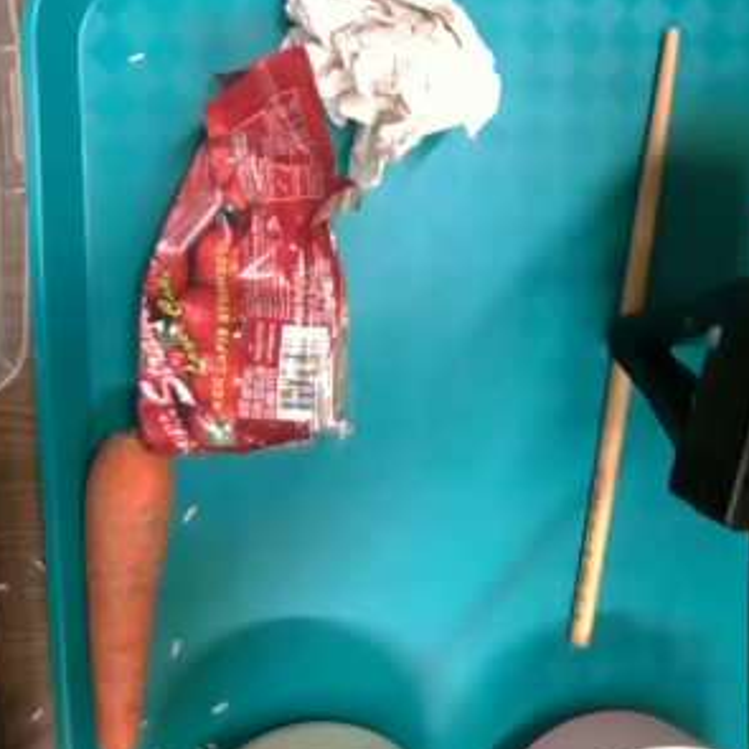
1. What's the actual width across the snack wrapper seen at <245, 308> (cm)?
6.0 cm or so.
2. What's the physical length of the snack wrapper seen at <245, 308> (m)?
It comes to about 0.126 m.
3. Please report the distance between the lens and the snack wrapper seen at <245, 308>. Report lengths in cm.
Depth: 28.1 cm.
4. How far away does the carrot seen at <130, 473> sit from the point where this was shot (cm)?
It's about 27.8 cm away.
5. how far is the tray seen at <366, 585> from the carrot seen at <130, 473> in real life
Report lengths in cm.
They're about 10.3 cm apart.
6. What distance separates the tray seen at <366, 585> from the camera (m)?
Its depth is about 0.323 m.
